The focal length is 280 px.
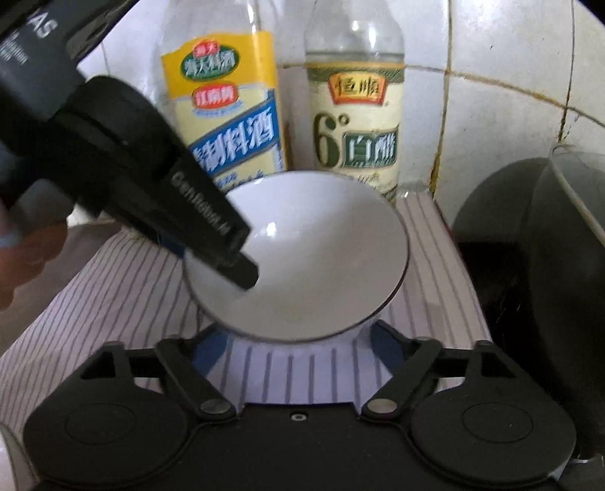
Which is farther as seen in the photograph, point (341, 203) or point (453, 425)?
point (341, 203)

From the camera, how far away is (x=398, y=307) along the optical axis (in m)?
0.18

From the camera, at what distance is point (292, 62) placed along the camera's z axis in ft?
0.60

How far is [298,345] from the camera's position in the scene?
10.6 centimetres

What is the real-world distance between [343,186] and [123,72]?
0.767 ft

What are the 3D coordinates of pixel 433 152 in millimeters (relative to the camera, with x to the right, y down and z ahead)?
(128, -101, 229)

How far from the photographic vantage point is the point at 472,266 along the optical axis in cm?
25.9

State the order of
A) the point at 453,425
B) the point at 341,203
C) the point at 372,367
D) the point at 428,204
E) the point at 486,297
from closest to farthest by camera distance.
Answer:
the point at 453,425, the point at 372,367, the point at 341,203, the point at 486,297, the point at 428,204

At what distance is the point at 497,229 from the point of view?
277 mm

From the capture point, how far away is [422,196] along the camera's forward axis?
0.835 feet

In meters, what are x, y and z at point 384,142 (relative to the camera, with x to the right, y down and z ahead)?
(0.055, -0.075, 0.163)

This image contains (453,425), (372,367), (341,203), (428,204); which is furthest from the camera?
(428,204)

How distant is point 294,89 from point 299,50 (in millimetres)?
34

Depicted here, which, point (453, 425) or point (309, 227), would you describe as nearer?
point (453, 425)

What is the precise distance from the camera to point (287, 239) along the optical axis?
0.18 m

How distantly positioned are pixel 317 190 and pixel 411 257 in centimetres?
9.1

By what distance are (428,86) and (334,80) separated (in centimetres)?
10.8

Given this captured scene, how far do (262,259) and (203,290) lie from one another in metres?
0.06

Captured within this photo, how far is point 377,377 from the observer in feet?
0.48

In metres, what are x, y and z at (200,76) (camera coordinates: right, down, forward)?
(-0.059, -0.112, 0.137)

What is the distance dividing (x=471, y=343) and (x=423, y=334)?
0.112 feet

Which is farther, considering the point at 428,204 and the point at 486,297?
the point at 428,204

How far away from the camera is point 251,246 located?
179 mm
